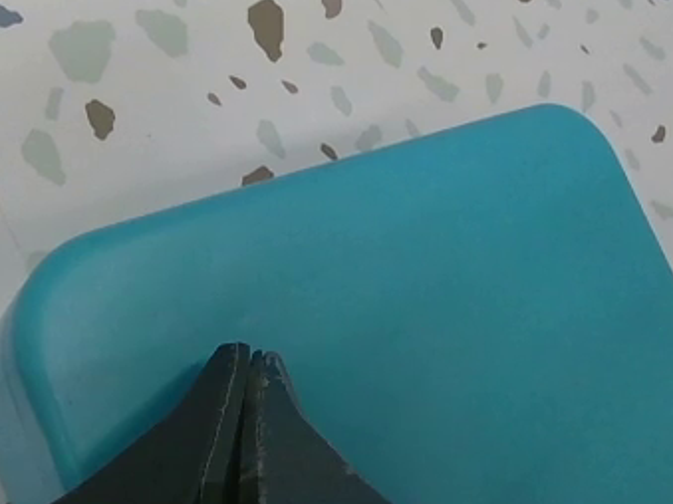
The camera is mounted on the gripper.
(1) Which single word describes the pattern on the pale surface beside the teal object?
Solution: Speckled
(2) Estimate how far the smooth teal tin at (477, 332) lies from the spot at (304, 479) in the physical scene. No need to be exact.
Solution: Around 99 millimeters
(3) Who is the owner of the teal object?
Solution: The owner of the teal object cannot be determined from this photo.
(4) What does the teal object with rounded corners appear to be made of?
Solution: Smooth plastic or painted metal
